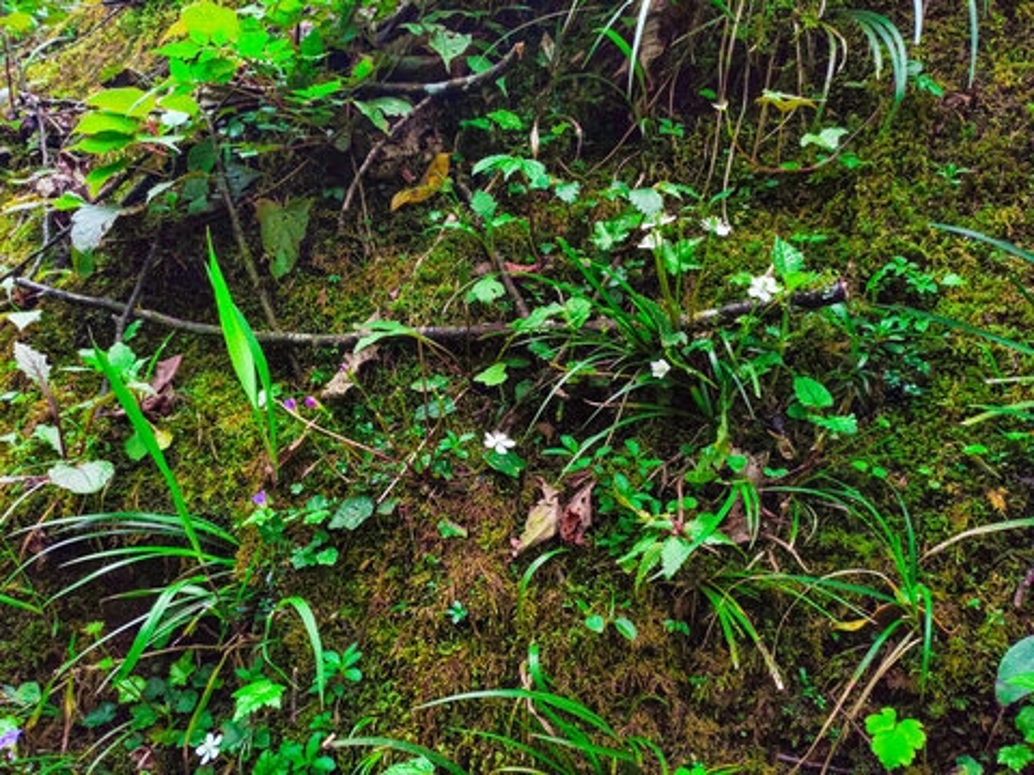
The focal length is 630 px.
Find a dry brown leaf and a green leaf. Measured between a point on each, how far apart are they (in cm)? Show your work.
Dry brown leaf: at (539, 519), depth ≈ 37.6 cm
Green leaf: at (283, 233), depth ≈ 49.6 cm
Gap across the image ≈ 28.2 cm
Depth gap = 49.6 - 37.6 = 12.0 cm
Distance = √(gap across the image² + depth gap²) = √(28.2² + 12.0²) = 30.6 cm
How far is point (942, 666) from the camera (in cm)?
31.9
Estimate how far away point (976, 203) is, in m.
0.419
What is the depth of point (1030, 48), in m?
0.451
